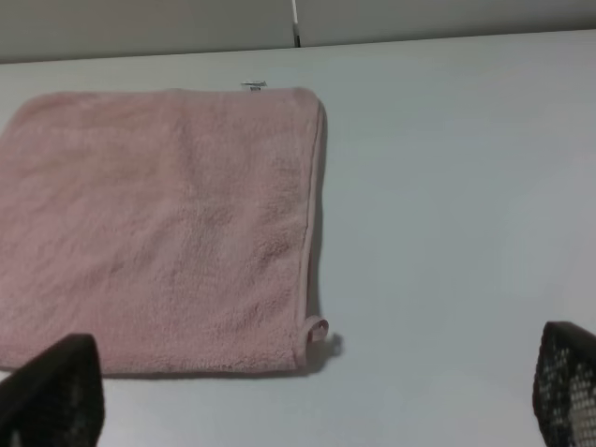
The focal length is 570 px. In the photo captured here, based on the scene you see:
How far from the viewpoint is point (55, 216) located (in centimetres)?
51.0

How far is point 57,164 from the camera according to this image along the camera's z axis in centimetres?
55.5

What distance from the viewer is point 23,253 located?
48.5 centimetres

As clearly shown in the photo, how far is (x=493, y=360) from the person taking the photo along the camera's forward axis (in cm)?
39.3

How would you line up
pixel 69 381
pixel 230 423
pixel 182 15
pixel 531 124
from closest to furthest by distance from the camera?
pixel 69 381, pixel 230 423, pixel 531 124, pixel 182 15

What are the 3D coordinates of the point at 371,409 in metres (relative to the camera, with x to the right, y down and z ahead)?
(0.048, 0.123, 0.378)

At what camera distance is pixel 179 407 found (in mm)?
394

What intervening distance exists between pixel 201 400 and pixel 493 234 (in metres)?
0.261

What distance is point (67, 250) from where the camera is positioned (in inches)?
18.94

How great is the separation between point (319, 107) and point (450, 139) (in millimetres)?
134

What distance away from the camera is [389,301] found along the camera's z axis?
43.1 cm

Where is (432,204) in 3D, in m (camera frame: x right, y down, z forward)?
(0.116, -0.016, 0.491)

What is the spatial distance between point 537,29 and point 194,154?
1.345 ft

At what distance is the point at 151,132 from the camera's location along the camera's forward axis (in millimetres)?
569

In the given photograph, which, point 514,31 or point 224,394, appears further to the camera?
point 514,31

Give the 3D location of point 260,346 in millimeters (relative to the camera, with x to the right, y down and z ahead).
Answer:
(-26, 86, 401)

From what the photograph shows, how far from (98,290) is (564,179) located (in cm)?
40.0

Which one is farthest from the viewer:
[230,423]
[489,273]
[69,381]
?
[489,273]

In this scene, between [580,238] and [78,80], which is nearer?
[580,238]

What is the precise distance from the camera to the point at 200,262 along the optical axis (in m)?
0.461

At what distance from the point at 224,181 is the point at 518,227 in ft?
0.840

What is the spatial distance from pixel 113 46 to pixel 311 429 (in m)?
0.516

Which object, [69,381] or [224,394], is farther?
[224,394]
